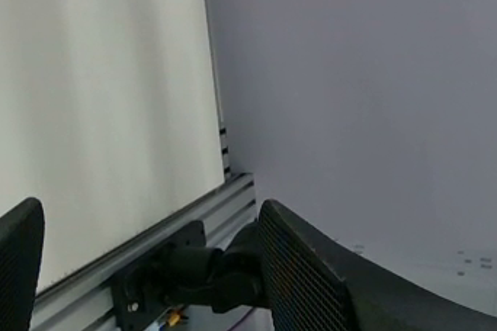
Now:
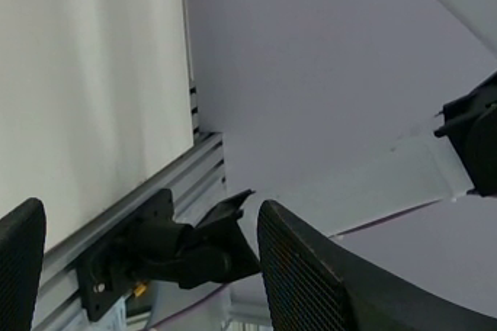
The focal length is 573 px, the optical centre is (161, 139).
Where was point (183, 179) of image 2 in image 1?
[215, 213]
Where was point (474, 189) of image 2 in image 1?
moved
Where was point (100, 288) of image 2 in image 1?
[134, 307]
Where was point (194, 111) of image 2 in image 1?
[224, 151]
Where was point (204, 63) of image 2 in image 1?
[233, 105]
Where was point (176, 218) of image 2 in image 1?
[208, 247]
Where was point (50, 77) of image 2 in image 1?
[86, 102]
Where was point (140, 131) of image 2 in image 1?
[171, 162]
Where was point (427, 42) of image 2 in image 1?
[449, 75]
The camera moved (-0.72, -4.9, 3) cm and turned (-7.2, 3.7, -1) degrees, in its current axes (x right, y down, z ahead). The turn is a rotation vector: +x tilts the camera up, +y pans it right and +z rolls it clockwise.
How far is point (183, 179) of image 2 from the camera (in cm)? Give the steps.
In image 1: (215, 213)
Lens distortion: small
With the camera's turn undone = (215, 213) rotated by (7.2, -3.7, 1) degrees = (177, 141)
Disparity in y = 141 − 179 = -38 px
Pixels from centre = 141 − 139 = 2 px
Depth = (focal length × move down − pixels from centre × move ahead) / disparity = (573 × (-4.9) − 2 × 3) / (-38) = (-2807.7 − 6) / (-38) = -2813.7 / (-38) = 74.0 cm
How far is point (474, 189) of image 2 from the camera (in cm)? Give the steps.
In image 1: it moved, so can't triangulate
Depth ≈ 42.4 cm
